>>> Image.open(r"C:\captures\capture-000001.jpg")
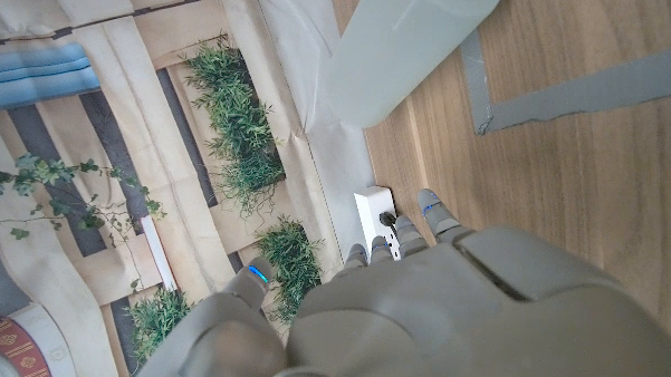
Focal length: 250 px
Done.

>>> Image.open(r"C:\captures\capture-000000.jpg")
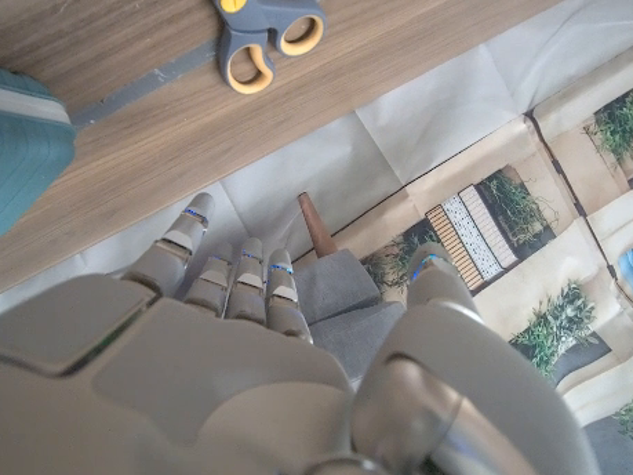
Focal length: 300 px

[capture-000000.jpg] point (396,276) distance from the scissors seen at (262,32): 0.34 m
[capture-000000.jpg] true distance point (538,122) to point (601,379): 0.38 m
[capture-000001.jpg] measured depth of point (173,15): 0.40 m
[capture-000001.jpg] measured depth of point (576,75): 0.13 m
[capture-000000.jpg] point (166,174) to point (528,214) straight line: 0.53 m
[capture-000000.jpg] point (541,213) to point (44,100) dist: 0.61 m
